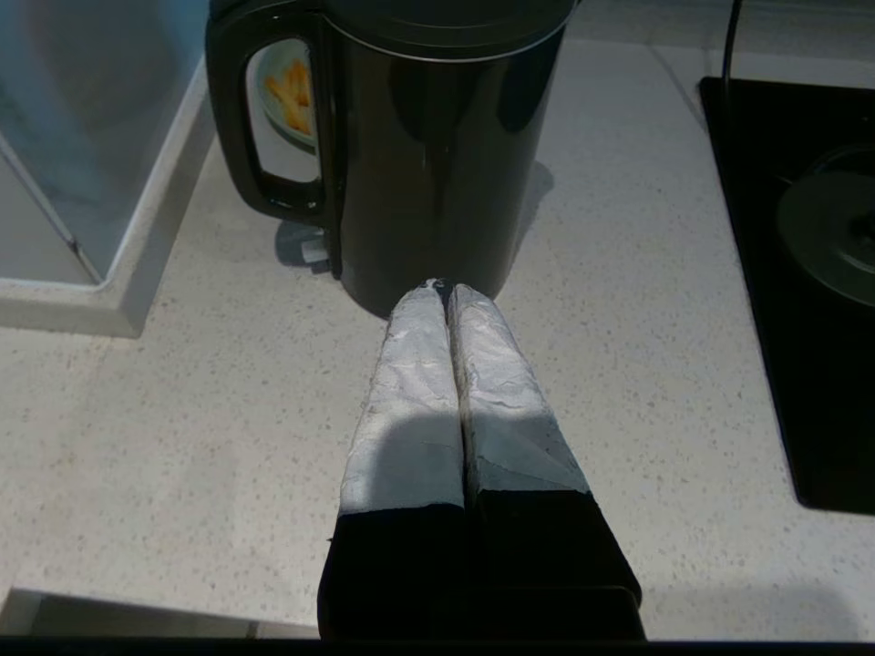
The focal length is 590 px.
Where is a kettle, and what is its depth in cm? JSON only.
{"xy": [429, 66], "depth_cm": 25.6}
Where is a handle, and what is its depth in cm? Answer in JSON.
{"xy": [283, 197], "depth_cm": 38.2}
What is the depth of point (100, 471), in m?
0.386
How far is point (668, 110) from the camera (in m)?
0.574
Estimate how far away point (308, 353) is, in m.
0.431
